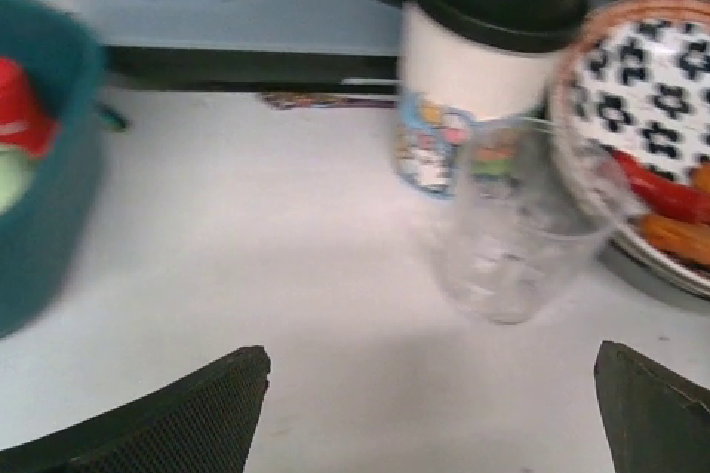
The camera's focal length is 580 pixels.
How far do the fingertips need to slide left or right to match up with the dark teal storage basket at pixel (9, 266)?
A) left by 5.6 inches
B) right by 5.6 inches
A)

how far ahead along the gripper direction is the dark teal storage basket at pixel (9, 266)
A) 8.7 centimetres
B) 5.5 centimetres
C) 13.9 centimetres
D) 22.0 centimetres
B)

